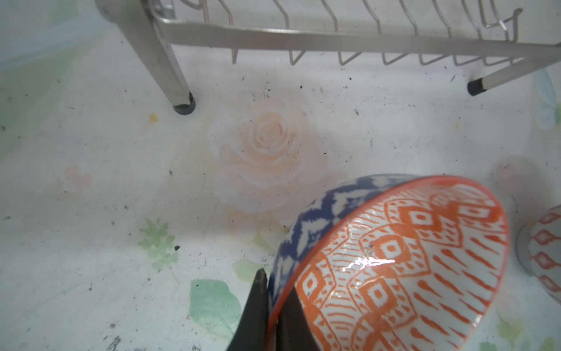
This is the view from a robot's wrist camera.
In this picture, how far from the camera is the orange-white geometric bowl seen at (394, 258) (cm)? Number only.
12.1
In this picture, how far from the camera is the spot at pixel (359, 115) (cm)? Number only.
18.6
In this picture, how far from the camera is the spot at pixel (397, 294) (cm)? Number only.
11.9
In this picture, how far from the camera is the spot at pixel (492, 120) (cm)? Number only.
23.1
